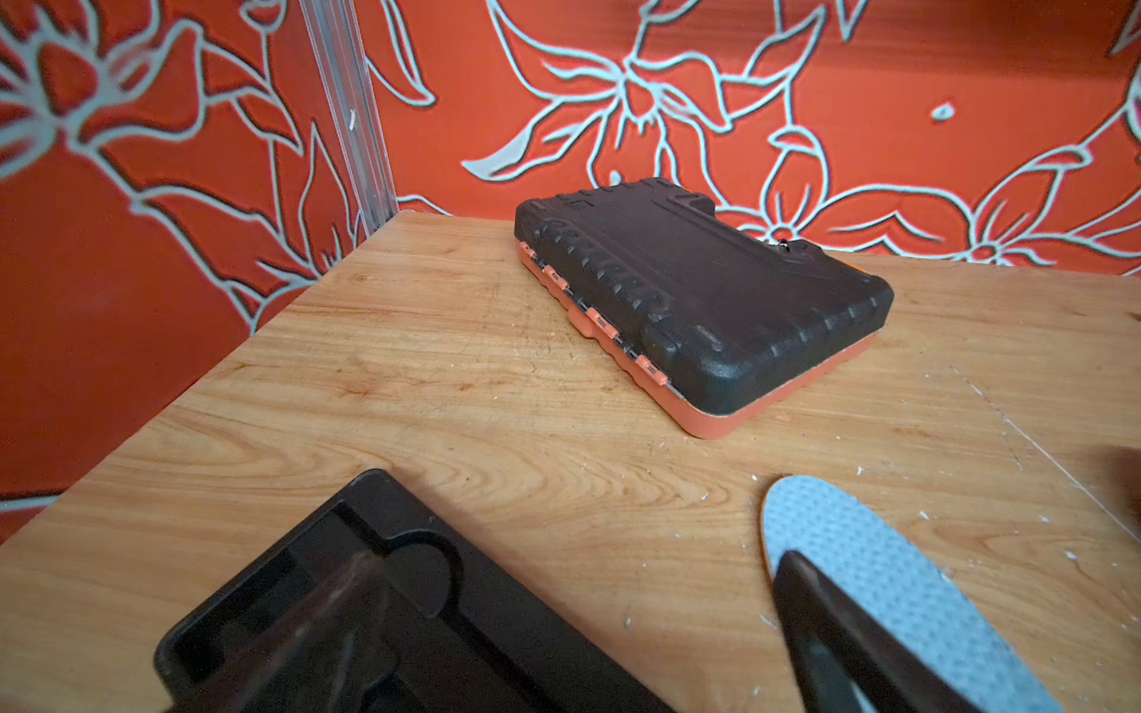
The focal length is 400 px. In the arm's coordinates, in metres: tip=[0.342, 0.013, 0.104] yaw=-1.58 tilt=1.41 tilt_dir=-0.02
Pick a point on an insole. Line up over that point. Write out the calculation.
Insole: pixel (814, 518)
Going straight down, the gripper lands at: (572, 676)
Error right in the picture ≈ 0.122 m
Error up in the picture ≈ 0.068 m
Picture right, in the arm's axes = (cos(yaw), sin(yaw)) = (cos(-1.58), sin(-1.58)) = (-0.009, -1.000)
Picture up, in the arm's axes = (-sin(yaw), cos(yaw)) = (1.000, -0.009)
Move = error right × picture right + error up × picture up = 0.122 × (-0.009, -1.000) + 0.068 × (1.000, -0.009) = (0.067, -0.123) m
Goal = tip + move = (0.342, 0.013) + (0.067, -0.123) = (0.409, -0.110) m
Length of the move = √(0.067² + (-0.123)²) = 0.140 m
Lined up before the move (within 0.02 m)? 0.140 ≥ 0.02, so no
